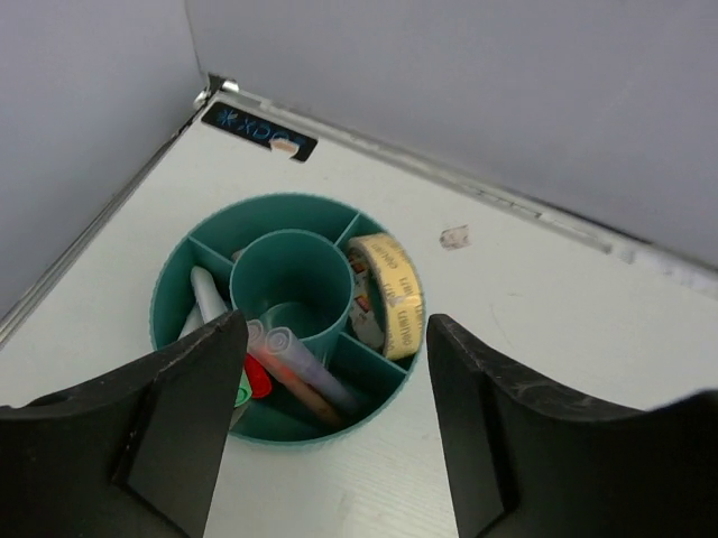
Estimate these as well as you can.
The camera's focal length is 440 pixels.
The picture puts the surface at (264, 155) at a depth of 0.409 m.
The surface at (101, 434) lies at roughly 0.067 m from the camera.
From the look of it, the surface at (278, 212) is 0.283 m from the camera.
